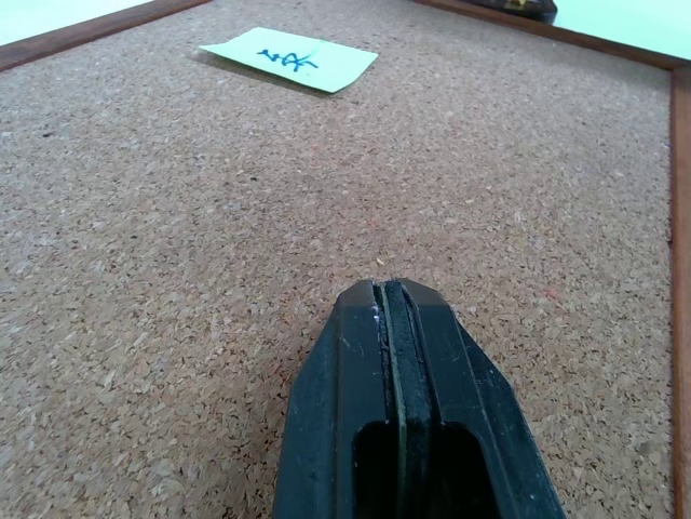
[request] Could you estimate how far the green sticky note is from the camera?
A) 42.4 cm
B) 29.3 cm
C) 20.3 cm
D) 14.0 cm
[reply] C) 20.3 cm
